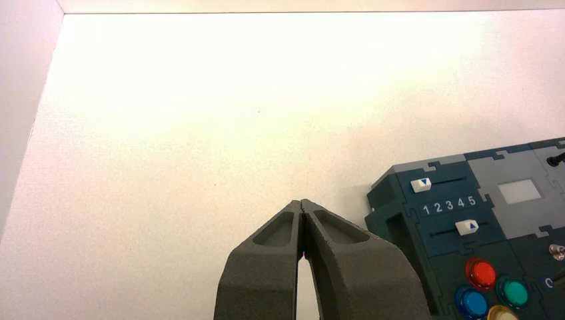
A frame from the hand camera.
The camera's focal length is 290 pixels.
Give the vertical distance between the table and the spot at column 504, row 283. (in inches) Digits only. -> 3.6
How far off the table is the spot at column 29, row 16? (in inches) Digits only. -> 2.5
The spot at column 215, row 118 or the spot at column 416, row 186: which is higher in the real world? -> spot at column 416, row 186
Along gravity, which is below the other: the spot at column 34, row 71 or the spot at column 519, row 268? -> spot at column 34, row 71
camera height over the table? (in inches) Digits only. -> 15.5
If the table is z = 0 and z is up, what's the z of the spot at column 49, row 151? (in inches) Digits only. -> 0.0
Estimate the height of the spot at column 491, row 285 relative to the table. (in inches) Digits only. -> 3.6
